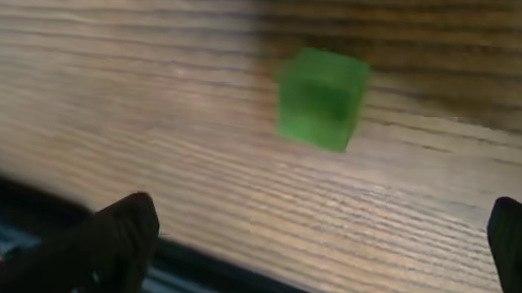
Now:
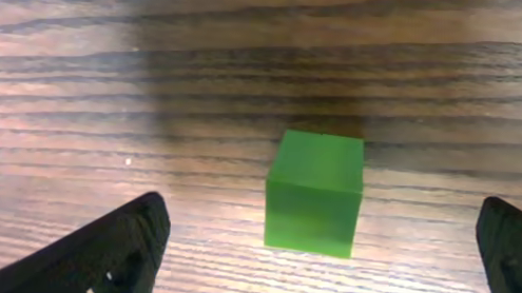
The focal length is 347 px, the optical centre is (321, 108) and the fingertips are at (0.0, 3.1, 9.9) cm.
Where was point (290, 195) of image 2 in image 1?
[297, 90]
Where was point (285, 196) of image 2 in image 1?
[293, 91]
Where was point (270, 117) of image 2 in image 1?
[290, 36]
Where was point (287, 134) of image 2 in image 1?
[302, 50]
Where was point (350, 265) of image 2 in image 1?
[354, 185]
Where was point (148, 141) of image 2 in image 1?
[195, 54]
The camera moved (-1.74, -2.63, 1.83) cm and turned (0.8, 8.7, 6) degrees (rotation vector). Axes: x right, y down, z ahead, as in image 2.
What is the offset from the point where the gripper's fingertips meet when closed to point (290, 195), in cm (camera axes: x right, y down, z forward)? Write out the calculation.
Match in image 1: (297, 90)
Lens distortion: small
With the camera's turn undone = (297, 90) rotated by (-0.8, -8.7, -6) degrees = (242, 100)
Shift in y = 100 − 195 = -95 px
Pixels from centre = 100 − 108 = -8 px
Depth = (focal length × move down − pixels from centre × move ahead) ÷ shift = (347 × (-2.63) − (-8) × 1.83) ÷ (-95) = (-912.61 − (-14.64)) ÷ (-95) = -897.97 ÷ (-95) = 9.5 cm
Right of the camera = (x − centre x) × depth ÷ focal length = (290 − 321) × 9.5 ÷ 347 = -0.8 cm
Down from the camera = (y − centre y) × depth ÷ focal length = (195 − 108) × 9.5 ÷ 347 = 2.4 cm
Offset = (right, down, depth) − fingertips = (-0.8, 2.4, 9.5) − (0.0, 3.1, 9.9) = (-0.8, -0.7, -0.4) cm
Between the fingers? yes
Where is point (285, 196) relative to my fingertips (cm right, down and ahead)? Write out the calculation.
Match in image 1: (293, 91)
Lens distortion: small
With the camera's turn undone = (293, 91) rotated by (-0.8, -8.7, -6) degrees = (238, 101)
Shift in y = 101 − 196 = -95 px
Pixels from centre = 101 − 108 = -7 px
Depth = (focal length × move down − pixels from centre × move ahead) ÷ shift = (347 × (-2.63) − (-7) × 1.83) ÷ (-95) = (-912.61 − (-12.81)) ÷ (-95) = -899.8 ÷ (-95) = 9.5 cm
Right of the camera = (x − centre x) × depth ÷ focal length = (285 − 321) × 9.5 ÷ 347 = -1.0 cm
Down from the camera = (y − centre y) × depth ÷ focal length = (196 − 108) × 9.5 ÷ 347 = 2.4 cm
Offset = (right, down, depth) − fingertips = (-1.0, 2.4, 9.5) − (0.0, 3.1, 9.9) = (-1.0, -0.7, -0.4) cm
Between the fingers? yes
